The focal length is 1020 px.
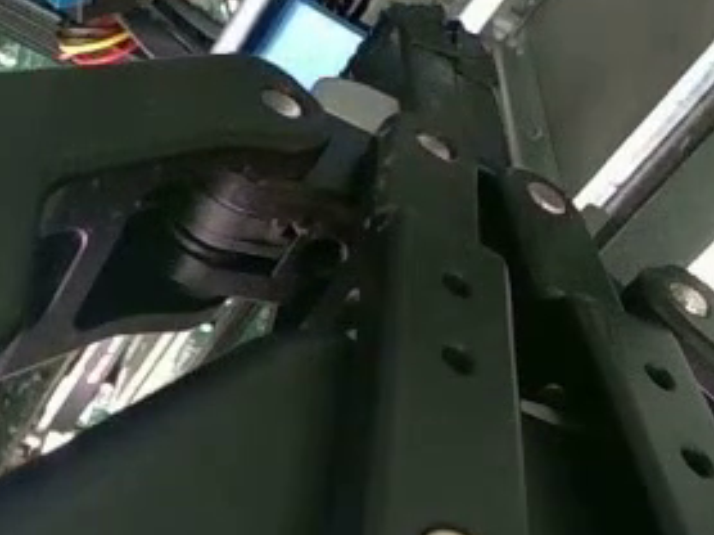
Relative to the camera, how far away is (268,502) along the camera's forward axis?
7.2 centimetres

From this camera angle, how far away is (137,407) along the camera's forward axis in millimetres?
76

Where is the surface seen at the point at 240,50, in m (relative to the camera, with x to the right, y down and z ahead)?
(-0.025, -0.047, 0.218)

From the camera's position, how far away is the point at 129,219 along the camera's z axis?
4.23 inches

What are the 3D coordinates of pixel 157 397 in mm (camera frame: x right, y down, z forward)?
(-15, 9, 77)

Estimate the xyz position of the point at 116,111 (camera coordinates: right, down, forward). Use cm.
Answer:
(-2.3, -1.5, 9.5)

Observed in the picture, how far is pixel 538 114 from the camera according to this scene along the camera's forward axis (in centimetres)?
30.7

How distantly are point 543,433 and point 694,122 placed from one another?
0.122 metres

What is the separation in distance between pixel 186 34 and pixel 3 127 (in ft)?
0.671

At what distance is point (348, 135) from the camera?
0.411ft

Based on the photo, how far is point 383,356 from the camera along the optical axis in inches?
3.15

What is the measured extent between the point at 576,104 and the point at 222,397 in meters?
0.226

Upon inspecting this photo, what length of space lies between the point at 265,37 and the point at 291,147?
0.103 metres

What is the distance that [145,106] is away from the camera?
9.9 centimetres

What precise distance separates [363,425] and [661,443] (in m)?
0.028

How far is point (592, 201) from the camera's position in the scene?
21.2 centimetres

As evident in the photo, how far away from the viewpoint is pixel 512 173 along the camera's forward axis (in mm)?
133
